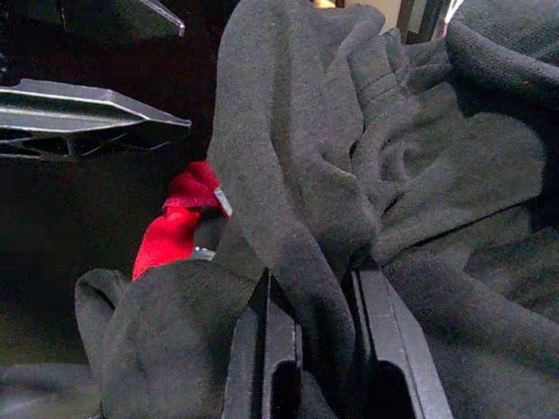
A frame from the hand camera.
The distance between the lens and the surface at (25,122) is 124 mm.
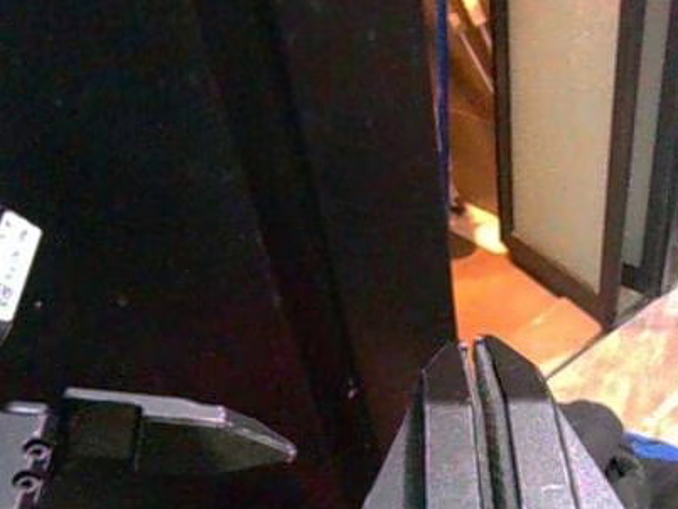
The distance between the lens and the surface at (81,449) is 215 mm.
